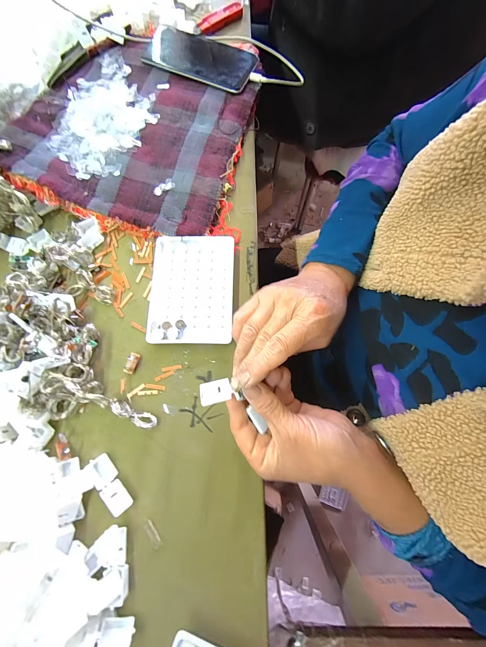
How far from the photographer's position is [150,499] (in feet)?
0.879

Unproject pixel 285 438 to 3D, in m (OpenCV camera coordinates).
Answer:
(0.035, 0.091, 0.215)

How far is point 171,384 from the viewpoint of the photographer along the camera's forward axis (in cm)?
29.3

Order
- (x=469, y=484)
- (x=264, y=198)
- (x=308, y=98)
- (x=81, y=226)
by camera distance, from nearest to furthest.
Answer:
(x=469, y=484) < (x=81, y=226) < (x=308, y=98) < (x=264, y=198)

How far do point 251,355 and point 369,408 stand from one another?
17.6cm

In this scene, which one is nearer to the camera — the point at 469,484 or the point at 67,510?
the point at 469,484

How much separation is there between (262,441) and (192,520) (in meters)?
0.113

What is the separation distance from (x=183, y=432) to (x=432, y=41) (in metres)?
0.786

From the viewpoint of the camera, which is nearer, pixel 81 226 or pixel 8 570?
pixel 8 570

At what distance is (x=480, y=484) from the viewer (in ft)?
0.612

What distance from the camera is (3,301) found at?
0.954 ft

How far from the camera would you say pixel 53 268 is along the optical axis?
323 mm

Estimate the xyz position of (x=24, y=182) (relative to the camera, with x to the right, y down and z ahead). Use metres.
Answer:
(-0.259, -0.170, 0.313)

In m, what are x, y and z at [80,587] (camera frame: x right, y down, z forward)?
(-0.139, 0.226, 0.239)

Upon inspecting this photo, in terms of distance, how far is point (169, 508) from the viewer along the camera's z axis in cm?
26.7

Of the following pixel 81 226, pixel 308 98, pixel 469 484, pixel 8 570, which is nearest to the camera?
pixel 469 484

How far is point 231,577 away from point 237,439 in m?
0.130

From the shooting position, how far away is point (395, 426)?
0.728 feet

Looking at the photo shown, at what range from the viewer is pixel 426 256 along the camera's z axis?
0.208m

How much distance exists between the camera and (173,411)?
286 mm

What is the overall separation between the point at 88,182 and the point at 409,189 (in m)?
0.364

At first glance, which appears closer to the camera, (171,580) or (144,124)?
(171,580)

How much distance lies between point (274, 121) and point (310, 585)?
1360 millimetres
